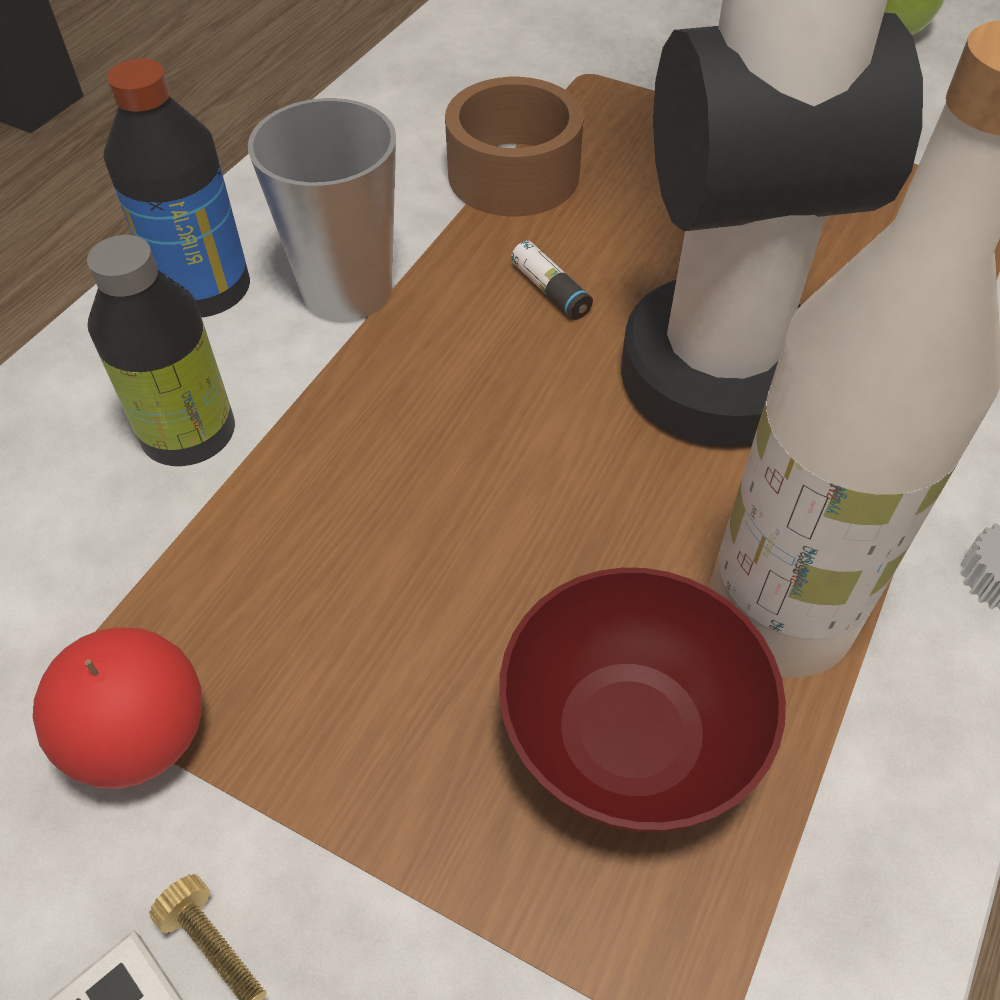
### Pixel x=533, y=179 and the bolt located at x=203, y=933: which one is nearer to the camera? Format: JSON
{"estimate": "bolt located at x=203, y=933"}

### Less than 50 centimeters between the lens and the bottle located at x=875, y=395? Format: JSON
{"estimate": true}

### What is the depth value of the cup located at x=336, y=214 (centimeters)? Format: JSON
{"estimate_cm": 56.3}

### Report the point-to-point distance between the bottle located at x=875, y=395 and the bowl located at x=642, y=699. Measure in centimeters. Format: JSON
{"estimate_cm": 20.2}

### Along the viewing direction, how far away is the bowl located at x=642, y=699 (centimeters)? Format: JSON
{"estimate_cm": 48.1}

